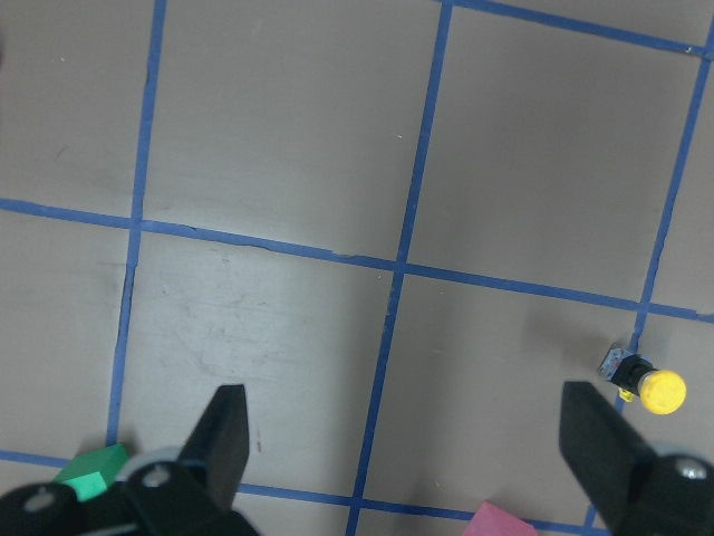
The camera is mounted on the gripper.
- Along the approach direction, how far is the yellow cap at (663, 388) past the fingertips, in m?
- The yellow cap at (663, 388): 0.257 m.
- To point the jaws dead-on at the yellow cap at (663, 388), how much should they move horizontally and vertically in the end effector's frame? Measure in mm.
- The sideways and vertical offset from the gripper's axis to the yellow cap at (663, 388) is 228 mm to the right and 116 mm down.
